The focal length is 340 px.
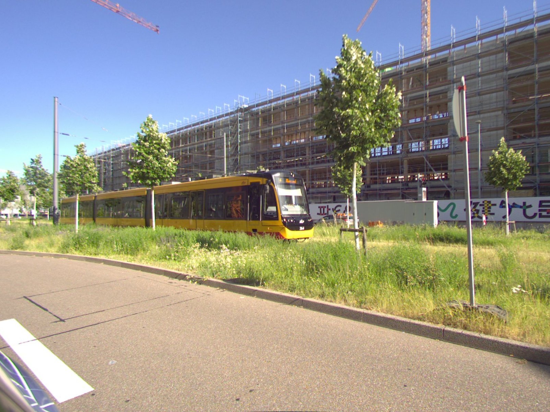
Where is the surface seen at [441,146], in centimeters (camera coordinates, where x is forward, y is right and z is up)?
(4509, 2247, 776)

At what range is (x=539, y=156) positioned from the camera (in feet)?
111

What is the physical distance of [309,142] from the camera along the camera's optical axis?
52081mm

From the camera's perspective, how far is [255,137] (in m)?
64.1

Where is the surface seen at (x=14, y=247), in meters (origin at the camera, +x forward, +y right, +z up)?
(12.70, -9.25, -1.42)

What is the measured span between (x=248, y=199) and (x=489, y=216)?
83.1 ft

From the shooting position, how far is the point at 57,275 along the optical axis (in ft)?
27.2

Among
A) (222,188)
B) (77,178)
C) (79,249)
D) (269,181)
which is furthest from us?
(77,178)

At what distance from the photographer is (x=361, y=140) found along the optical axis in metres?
7.63

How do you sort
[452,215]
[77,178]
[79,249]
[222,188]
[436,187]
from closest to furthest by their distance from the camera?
[79,249] → [222,188] → [77,178] → [452,215] → [436,187]

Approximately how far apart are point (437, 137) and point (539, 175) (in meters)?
15.6

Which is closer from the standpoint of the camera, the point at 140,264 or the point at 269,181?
the point at 140,264

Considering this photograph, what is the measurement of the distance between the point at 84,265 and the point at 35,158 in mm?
24338

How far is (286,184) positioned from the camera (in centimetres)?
1678

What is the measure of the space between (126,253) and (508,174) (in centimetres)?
1869

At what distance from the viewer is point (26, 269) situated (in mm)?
9108

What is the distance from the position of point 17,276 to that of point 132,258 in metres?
2.75

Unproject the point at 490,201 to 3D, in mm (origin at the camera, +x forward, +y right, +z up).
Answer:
(30287, 19538, 371)

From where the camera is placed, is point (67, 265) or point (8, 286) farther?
point (67, 265)

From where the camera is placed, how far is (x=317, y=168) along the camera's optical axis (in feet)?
167

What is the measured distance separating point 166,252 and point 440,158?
131ft

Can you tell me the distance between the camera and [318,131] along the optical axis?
864 centimetres

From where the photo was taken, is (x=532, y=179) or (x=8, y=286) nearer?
(x=8, y=286)
